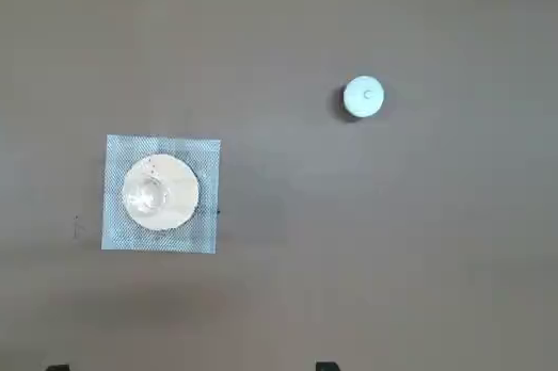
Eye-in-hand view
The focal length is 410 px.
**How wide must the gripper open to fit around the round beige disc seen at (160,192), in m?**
0.082 m wide.

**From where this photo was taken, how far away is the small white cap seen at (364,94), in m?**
0.535 m.

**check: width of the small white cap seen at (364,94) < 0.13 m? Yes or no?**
Yes.

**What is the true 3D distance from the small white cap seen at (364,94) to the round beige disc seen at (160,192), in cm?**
approx 29.9 cm

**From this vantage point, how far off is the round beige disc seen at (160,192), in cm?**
Roughly 44.5 cm.

